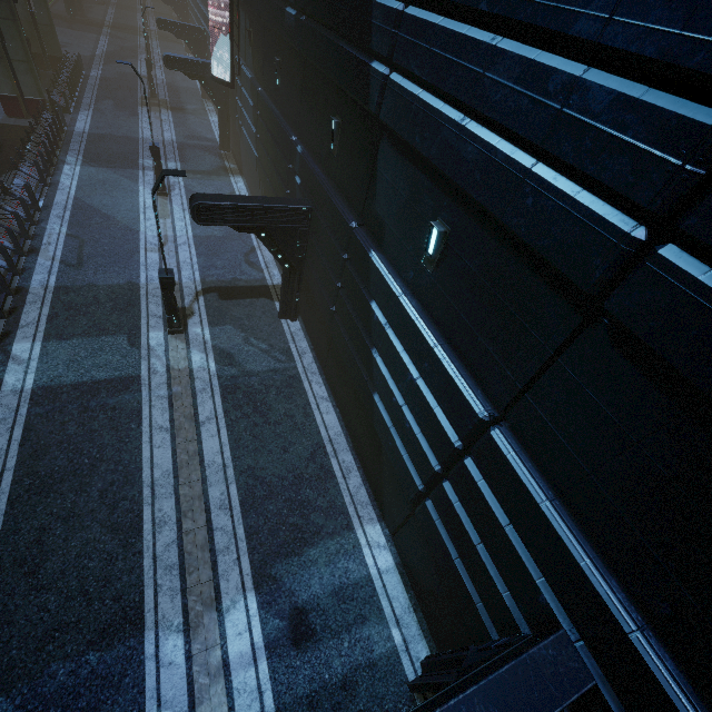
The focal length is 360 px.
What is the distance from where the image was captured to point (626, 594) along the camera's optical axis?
13.8ft

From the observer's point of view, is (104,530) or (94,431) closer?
(104,530)

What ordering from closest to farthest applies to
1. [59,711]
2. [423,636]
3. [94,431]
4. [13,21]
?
[59,711], [423,636], [94,431], [13,21]

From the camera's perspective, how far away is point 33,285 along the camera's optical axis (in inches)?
516

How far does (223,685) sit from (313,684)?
1.82m

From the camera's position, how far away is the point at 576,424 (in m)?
4.45

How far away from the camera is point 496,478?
5531 millimetres

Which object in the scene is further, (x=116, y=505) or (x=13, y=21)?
(x=13, y=21)

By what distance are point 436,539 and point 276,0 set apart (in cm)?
1743

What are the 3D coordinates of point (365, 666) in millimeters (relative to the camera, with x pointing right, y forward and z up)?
(208, 7836, -6844)

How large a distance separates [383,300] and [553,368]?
165 inches

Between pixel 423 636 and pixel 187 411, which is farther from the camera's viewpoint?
pixel 187 411

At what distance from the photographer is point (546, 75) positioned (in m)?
4.02

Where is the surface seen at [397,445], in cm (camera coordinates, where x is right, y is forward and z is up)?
(97, 831, -209)

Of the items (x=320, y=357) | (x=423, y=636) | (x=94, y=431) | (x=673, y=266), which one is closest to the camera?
(x=673, y=266)

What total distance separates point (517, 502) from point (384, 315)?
4.73 meters

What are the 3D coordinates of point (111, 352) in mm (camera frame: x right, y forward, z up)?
(-8156, 11891, 130)

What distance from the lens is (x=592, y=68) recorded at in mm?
3668

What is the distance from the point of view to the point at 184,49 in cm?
4369

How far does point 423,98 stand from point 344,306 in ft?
17.4

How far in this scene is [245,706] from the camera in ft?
23.0

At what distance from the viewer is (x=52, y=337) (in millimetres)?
11766

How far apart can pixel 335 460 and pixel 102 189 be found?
61.5 feet
